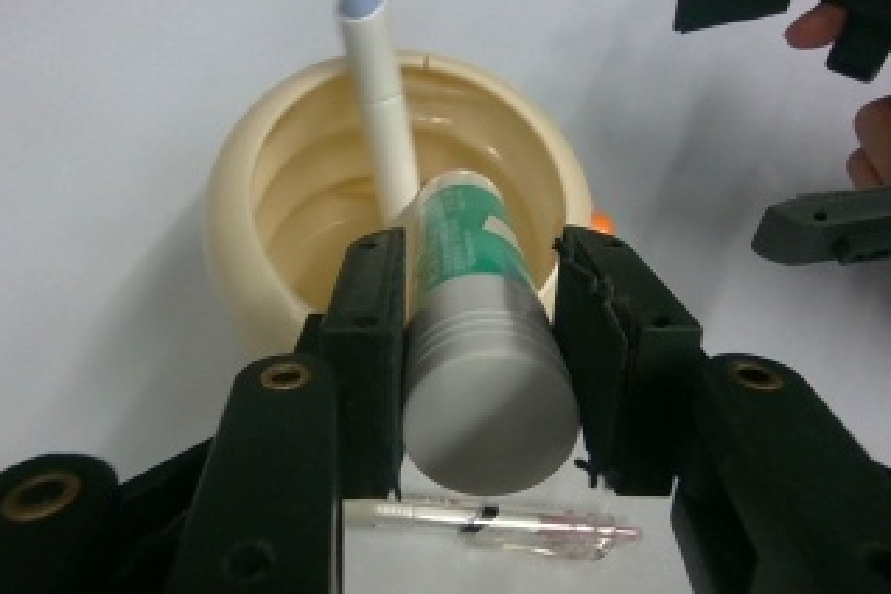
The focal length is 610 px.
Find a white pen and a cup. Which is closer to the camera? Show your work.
White pen: pixel (371, 49), depth ≈ 14.8 cm
Cup: pixel (292, 191), depth ≈ 19.3 cm
Comparison: 14.8 < 19.3
Closer to the camera: white pen
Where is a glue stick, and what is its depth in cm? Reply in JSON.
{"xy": [488, 396], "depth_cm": 8.3}
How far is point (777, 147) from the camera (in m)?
0.306
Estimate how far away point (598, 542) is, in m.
0.217
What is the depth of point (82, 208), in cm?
23.6
